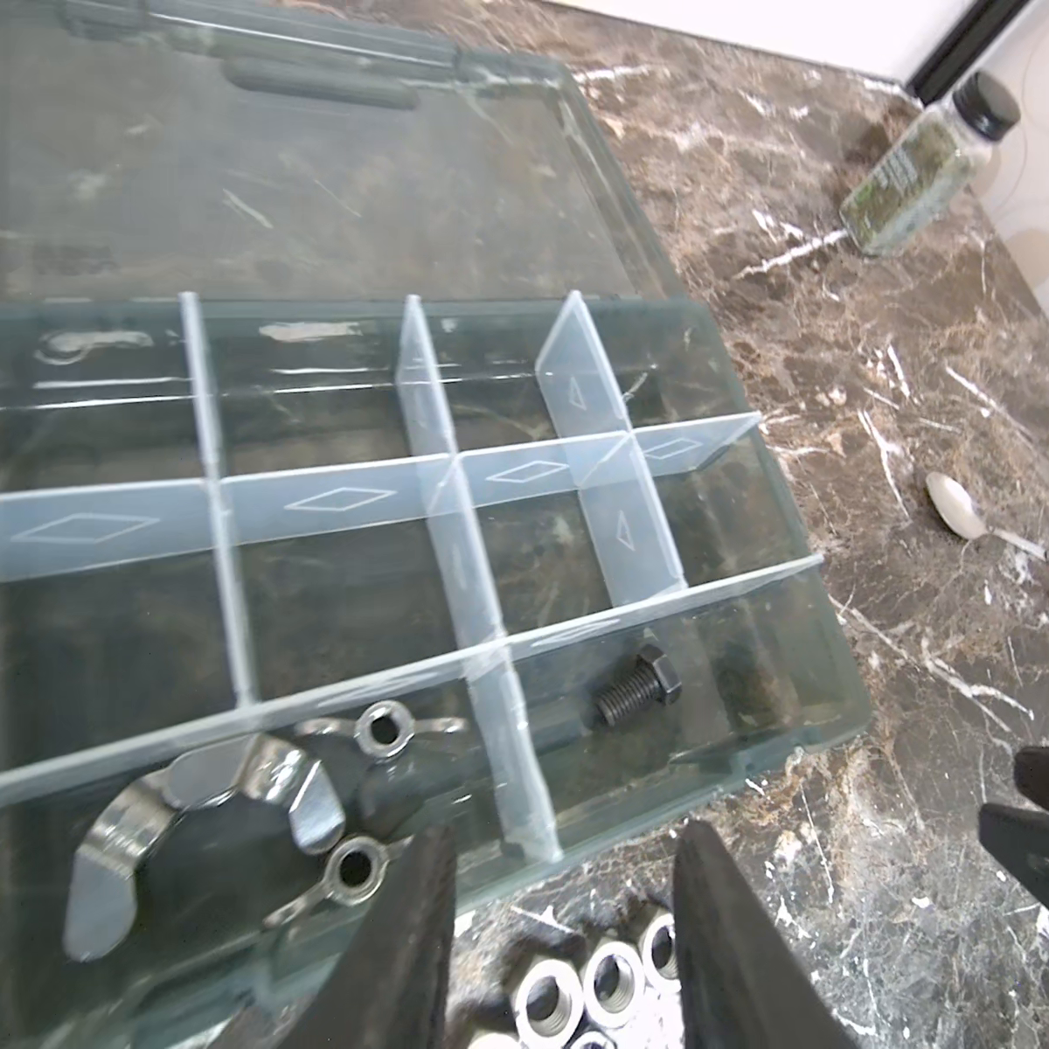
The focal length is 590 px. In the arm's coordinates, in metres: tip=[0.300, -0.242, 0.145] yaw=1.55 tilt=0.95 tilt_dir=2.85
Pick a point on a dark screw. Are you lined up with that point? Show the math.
Dark screw: pixel (634, 696)
Spot straight below the gripper: (420, 839)
Gap right in the image ~ 0.079 m
Gap up in the image ~ 0.048 m
Image right, in the arm's axes = (cos(yaw), sin(yaw)) = (cos(1.55), sin(1.55)) = (0.021, 1.000)
Image up, in the arm's axes = (-sin(yaw), cos(yaw)) = (-1.000, 0.021)
Move = gap right * image right + gap up * image up = 0.079 * (0.021, 1.000) + 0.048 * (-1.000, 0.021) = (-0.046, 0.080) m
New position = tip + move = (0.300, -0.242) + (-0.046, 0.080) = (0.254, -0.162) m
Distance to move = sqrt((-0.046)**2 + 0.080**2) = 0.092 m
Lined up (within 0.02 m)? 0.092 >= 0.02, so no
